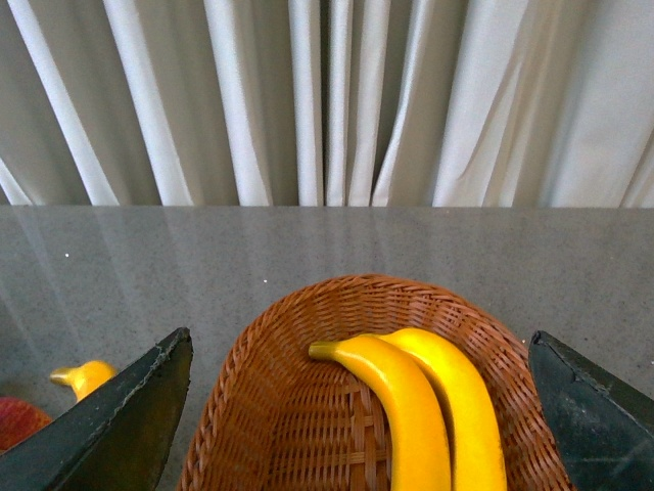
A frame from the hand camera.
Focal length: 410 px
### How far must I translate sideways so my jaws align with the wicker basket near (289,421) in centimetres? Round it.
left: 4 cm

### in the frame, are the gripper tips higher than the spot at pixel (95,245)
no

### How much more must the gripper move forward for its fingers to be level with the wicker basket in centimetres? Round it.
14 cm

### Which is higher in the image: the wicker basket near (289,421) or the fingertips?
the fingertips

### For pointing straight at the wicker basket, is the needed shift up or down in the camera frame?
down

